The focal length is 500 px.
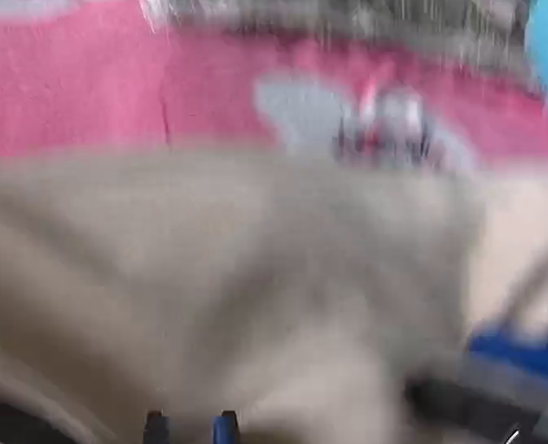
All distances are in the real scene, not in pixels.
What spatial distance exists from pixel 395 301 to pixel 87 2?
0.38 meters

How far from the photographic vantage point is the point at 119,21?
36.6cm

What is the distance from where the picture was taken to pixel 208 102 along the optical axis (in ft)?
0.96

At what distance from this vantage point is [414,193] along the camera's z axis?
8.93 inches

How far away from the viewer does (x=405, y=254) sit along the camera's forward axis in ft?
0.65

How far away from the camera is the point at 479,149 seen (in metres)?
0.38

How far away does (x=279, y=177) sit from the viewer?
193mm

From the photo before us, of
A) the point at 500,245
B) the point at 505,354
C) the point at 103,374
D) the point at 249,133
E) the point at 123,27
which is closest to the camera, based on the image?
the point at 103,374

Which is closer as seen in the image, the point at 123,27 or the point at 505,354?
the point at 505,354

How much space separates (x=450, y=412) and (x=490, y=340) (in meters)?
0.06

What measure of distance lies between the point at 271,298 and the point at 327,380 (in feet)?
0.10

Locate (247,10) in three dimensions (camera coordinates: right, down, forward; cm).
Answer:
(-1.6, -18.1, 40.3)

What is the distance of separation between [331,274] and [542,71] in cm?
49.3

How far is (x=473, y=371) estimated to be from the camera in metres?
0.17

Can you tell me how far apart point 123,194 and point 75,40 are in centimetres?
22.8

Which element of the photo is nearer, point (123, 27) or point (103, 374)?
point (103, 374)

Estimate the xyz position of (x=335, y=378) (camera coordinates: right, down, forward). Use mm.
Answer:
(18, 43, 135)

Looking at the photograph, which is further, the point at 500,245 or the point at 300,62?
the point at 300,62

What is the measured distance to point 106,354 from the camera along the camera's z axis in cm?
12.0

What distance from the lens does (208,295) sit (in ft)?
0.46

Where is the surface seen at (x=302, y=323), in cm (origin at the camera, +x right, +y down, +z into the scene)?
(0.9, 3.0, 15.0)

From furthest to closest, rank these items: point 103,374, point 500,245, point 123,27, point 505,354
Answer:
point 123,27 > point 500,245 > point 505,354 > point 103,374

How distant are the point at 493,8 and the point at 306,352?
62.2 cm
